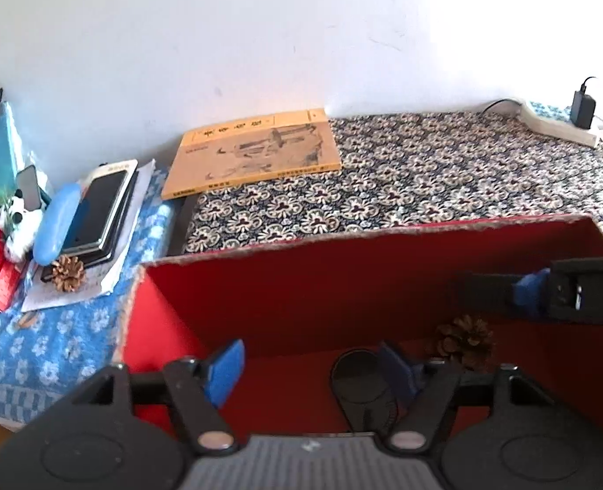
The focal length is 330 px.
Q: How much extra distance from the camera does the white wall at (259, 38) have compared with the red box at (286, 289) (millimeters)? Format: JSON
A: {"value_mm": 245}
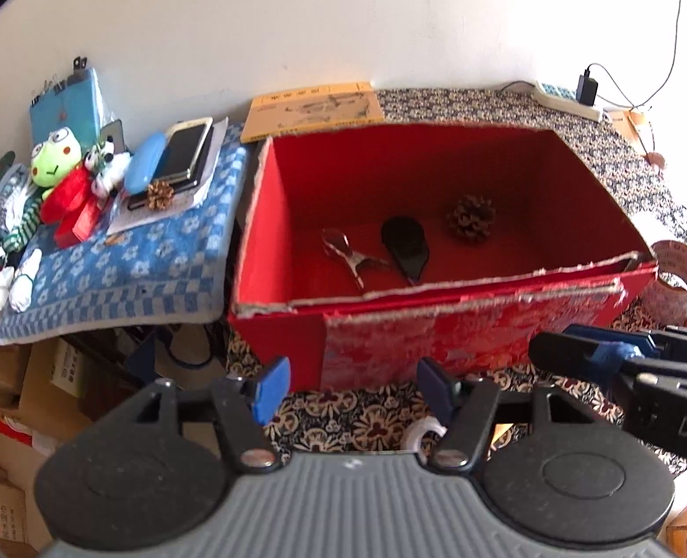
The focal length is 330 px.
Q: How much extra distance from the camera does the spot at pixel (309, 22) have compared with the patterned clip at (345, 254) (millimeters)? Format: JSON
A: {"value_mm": 159}
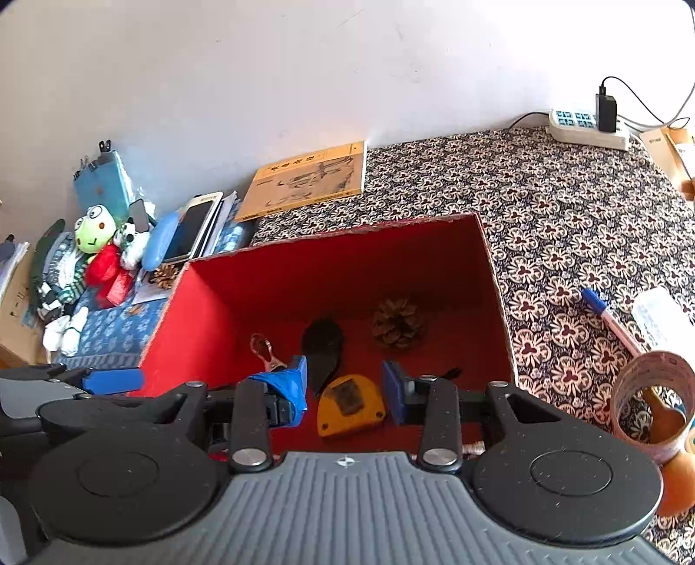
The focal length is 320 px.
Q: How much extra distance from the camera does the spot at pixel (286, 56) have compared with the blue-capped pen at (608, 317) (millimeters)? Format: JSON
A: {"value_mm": 244}
